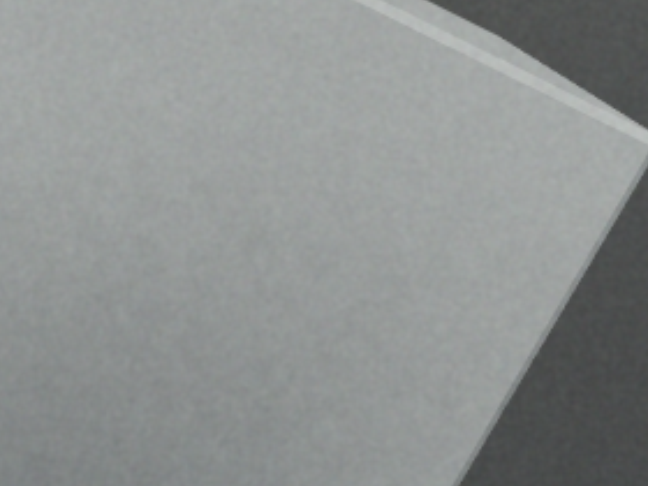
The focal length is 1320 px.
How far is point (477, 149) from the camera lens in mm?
54

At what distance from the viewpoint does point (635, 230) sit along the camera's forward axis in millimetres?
92

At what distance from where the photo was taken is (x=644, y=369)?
9.5 cm

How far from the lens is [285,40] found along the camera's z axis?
0.170ft

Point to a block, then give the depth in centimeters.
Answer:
[96,274], 5.4 centimeters
